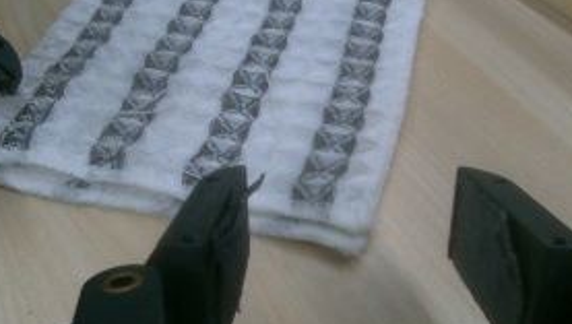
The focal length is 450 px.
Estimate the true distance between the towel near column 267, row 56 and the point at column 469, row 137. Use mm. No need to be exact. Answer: 78
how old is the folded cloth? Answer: can't tell from the photo
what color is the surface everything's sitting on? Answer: It's a light tan wood color.
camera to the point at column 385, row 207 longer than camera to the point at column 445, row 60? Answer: No.
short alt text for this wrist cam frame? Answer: Gripper over a folded striped towel
